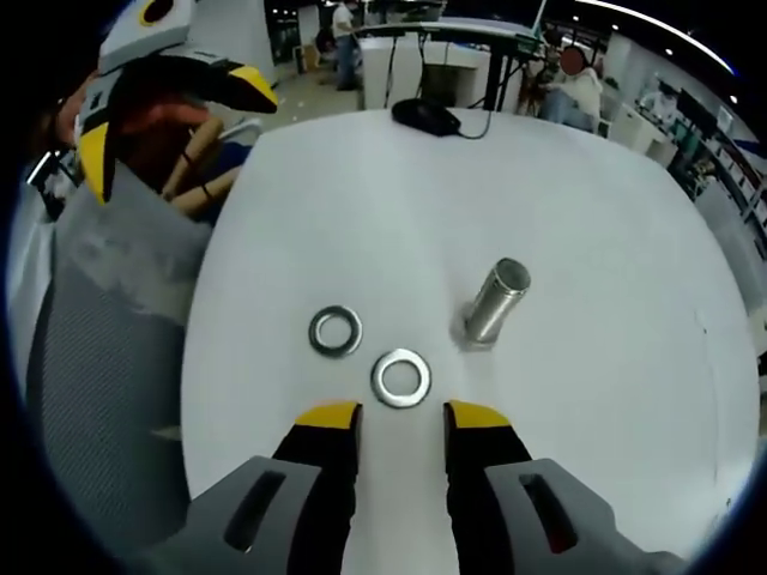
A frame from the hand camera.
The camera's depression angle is 59 deg.
